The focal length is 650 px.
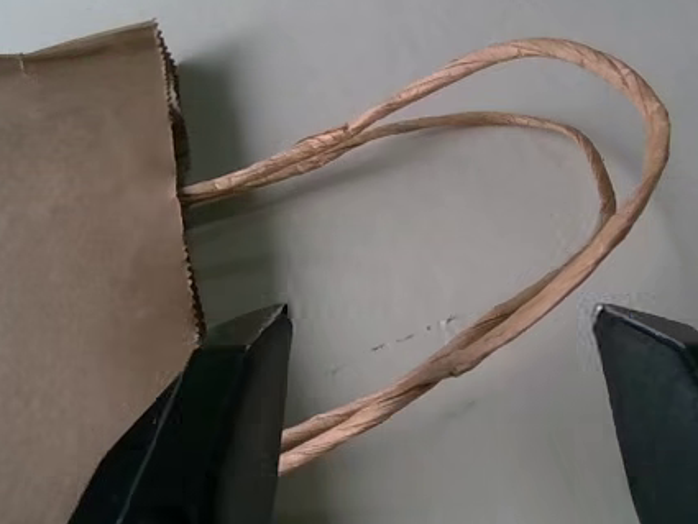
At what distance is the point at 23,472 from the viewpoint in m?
0.119

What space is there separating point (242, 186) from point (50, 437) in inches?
2.67

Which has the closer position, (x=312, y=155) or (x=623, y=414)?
(x=623, y=414)

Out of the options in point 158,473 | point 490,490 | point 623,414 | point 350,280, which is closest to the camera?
point 158,473

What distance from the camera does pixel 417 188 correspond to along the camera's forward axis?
0.150 m

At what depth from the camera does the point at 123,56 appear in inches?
6.39

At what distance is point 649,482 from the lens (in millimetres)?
80

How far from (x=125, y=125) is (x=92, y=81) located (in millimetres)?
18

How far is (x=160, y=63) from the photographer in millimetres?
159

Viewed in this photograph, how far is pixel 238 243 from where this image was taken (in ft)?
0.504

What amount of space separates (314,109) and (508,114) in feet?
0.159

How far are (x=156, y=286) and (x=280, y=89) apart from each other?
67mm

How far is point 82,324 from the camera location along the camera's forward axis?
0.434 ft

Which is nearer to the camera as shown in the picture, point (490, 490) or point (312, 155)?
point (490, 490)

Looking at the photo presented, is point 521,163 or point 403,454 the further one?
point 521,163

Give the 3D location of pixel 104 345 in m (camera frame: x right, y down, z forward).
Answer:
(-0.048, 0.017, 0.129)

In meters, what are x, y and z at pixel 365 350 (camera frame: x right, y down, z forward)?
(0.003, 0.018, 0.133)

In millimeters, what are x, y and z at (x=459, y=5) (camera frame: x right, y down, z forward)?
(30, -70, 178)

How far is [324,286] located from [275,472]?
62 millimetres

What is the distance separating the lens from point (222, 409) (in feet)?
0.230

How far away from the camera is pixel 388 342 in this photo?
0.436 feet

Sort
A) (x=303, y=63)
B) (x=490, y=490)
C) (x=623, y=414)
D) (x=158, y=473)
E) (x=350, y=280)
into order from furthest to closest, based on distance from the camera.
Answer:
1. (x=303, y=63)
2. (x=350, y=280)
3. (x=490, y=490)
4. (x=623, y=414)
5. (x=158, y=473)

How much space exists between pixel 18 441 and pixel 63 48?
98mm
